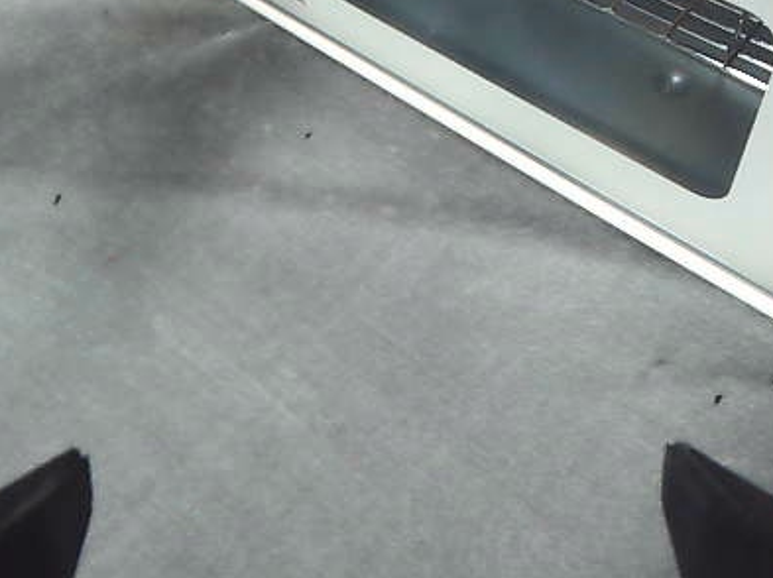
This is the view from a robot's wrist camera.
1. What left/right and up/down correction puts the oven dead ahead of the jaws?
right: 5.0 inches, up: 0.1 inches
2. By how much should the gripper move forward to bring its tips level with the oven?
11.2 inches
